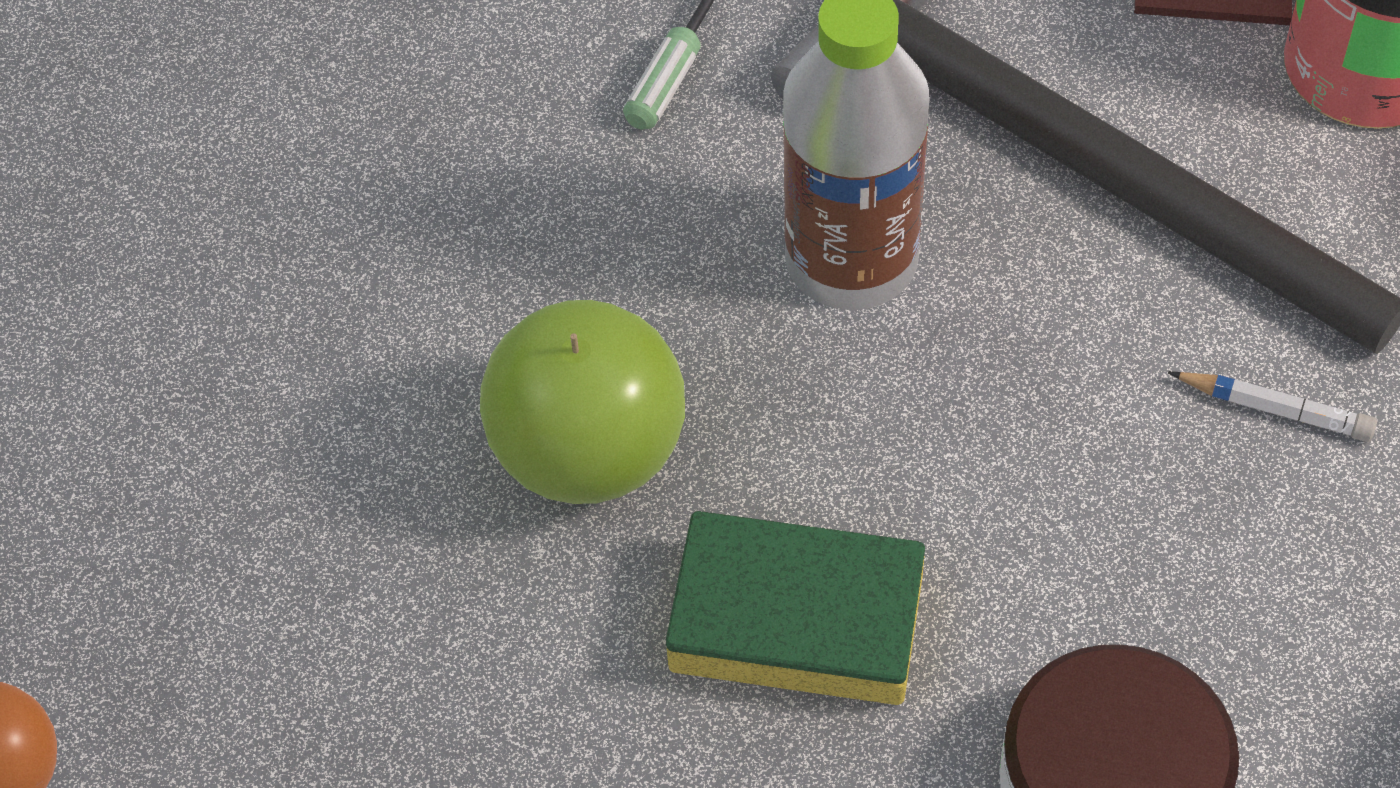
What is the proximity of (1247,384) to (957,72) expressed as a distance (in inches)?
7.50

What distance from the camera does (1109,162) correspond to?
1.078 meters

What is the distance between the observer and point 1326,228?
42.64 inches

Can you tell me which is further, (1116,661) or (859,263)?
(859,263)

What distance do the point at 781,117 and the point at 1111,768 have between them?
34.9cm

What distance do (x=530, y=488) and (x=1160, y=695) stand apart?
255 millimetres

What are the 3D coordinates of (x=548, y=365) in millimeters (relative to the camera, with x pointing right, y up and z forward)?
(-58, 11, 972)

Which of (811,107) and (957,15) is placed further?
(957,15)

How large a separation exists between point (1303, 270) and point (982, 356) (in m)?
0.136

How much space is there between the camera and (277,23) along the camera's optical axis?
3.818 feet

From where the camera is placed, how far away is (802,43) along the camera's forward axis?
1.116 m

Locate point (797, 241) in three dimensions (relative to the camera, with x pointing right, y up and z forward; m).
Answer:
(0.040, 0.063, 1.048)

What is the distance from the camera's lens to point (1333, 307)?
103.8 cm

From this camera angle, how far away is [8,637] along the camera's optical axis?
1001 millimetres

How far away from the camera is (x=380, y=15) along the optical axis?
1.164 metres

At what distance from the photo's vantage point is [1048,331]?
1060mm
